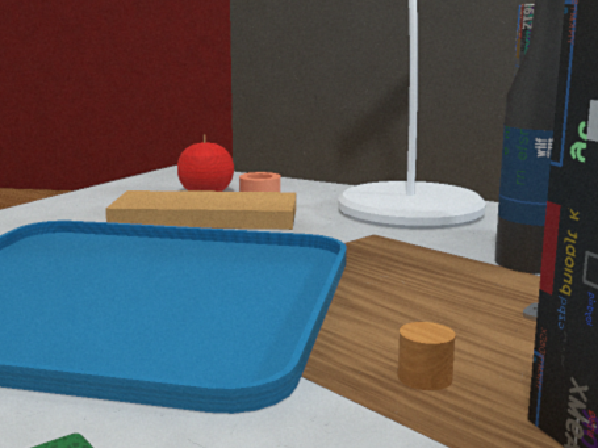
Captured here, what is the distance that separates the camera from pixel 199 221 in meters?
0.734

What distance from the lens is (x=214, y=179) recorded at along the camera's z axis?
0.847 metres

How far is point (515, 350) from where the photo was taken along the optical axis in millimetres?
468

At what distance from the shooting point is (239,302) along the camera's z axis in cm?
53.0

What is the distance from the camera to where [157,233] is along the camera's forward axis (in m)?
0.688

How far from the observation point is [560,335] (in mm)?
357

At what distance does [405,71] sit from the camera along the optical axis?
3.384ft

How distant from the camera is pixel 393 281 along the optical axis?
1.925 feet
